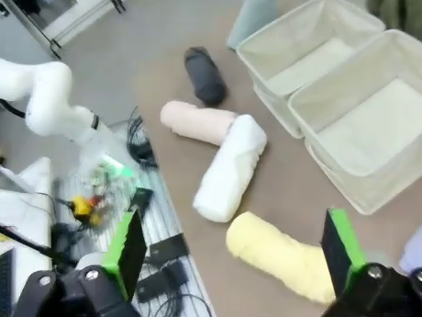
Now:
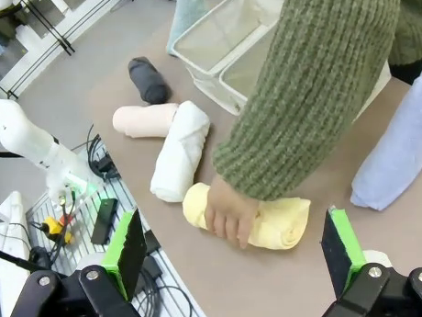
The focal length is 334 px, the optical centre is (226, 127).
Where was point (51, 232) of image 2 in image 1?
[79, 212]
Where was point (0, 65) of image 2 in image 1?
[46, 13]
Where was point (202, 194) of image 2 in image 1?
[249, 227]
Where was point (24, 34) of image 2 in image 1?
out of view
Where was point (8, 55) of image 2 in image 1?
[56, 4]
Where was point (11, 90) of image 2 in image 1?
[55, 39]
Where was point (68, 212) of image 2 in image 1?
[98, 193]
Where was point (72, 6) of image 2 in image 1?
out of view
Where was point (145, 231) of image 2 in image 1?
[177, 232]
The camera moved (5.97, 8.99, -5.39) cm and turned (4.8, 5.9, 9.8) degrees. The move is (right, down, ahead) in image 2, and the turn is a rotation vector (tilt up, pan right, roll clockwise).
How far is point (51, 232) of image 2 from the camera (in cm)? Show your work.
Same point in image 1: (79, 212)
Lens distortion: too large to triangulate
Depth ≈ 92.6 cm
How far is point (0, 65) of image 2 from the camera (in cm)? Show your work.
Same point in image 1: (46, 13)
Lens distortion: too large to triangulate
Depth ≈ 361.5 cm
